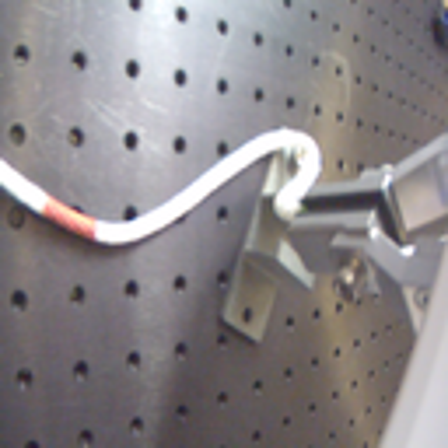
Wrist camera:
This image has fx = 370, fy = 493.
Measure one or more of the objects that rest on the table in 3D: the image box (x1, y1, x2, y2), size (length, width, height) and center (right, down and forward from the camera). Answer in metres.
1. metal bracket: [224, 154, 315, 343], [0.076, 0.030, 0.029], [0.030, 0.010, 0.194] m

